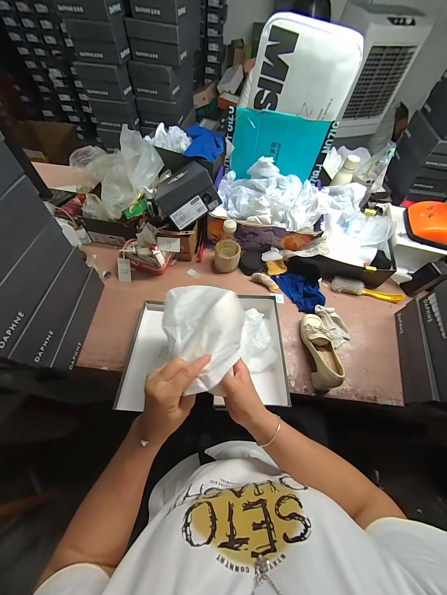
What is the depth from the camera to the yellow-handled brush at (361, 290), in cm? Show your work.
Edge pixels: (331, 283), (404, 298)
Actual size parallel to the image plane ≈ 26.3 cm
Apparent size = √((404 - 331)² + (298 - 283)²) = 75 px
Focal length ≈ 220 px
Distance = focal length · actual size / apparent size = 220 · 26.3 / 75 = 77.1 cm
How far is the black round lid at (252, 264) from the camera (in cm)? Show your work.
Edge pixels: (238, 265), (265, 265)
Actual size parallel to the image plane ≈ 9.8 cm
Apparent size = 265 - 238 = 27 px
Distance = focal length · actual size / apparent size = 220 · 9.8 / 27 = 79.9 cm
